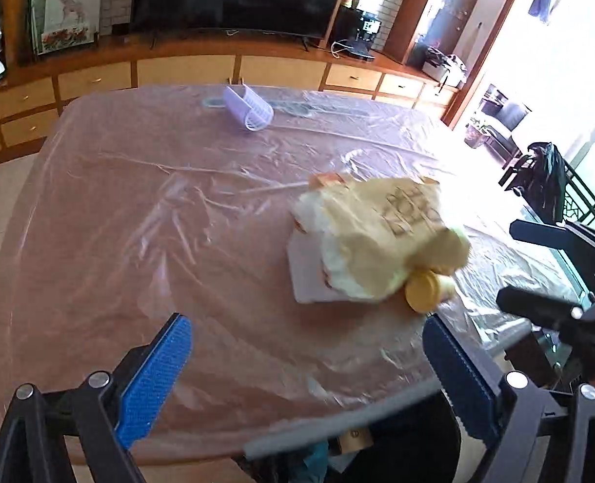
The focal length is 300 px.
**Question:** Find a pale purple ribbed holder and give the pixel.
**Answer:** <249, 114>

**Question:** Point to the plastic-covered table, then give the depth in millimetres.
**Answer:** <137, 238>, 212 millimetres

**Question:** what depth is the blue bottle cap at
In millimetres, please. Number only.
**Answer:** Not in frame.

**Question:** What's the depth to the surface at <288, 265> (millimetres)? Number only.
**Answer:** 234

